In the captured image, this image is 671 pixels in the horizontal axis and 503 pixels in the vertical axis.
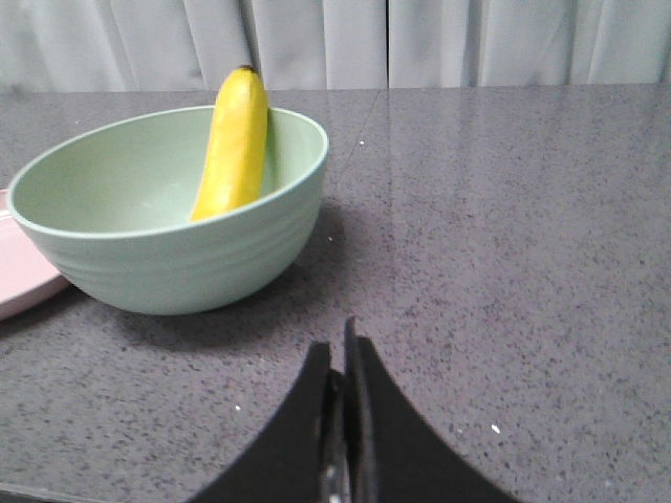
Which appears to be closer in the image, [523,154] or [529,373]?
[529,373]

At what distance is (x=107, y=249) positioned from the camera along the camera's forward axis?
0.259m

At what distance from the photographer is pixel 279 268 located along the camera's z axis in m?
0.326

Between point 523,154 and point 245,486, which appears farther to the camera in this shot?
point 523,154

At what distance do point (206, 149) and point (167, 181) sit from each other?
41mm

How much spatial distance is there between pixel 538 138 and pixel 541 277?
0.815ft

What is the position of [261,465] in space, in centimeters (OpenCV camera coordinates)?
(-1.0, 3.0, 7.0)

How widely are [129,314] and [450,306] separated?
8.45 inches

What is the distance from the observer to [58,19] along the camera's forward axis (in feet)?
2.616

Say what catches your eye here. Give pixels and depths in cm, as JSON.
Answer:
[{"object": "pink plate", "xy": [21, 277], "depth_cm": 39.7}, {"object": "bowl", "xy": [178, 237], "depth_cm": 25.6}]

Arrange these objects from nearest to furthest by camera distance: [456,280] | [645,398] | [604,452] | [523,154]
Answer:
[604,452] < [645,398] < [456,280] < [523,154]

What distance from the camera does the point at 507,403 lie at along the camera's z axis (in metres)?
0.267

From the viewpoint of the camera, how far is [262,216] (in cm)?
27.4

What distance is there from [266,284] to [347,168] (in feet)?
0.732

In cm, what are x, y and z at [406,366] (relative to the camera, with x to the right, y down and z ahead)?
(4.2, 7.2, 29.4)

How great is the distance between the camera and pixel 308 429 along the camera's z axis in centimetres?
7.9

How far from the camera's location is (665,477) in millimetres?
227

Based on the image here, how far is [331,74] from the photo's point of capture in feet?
2.482
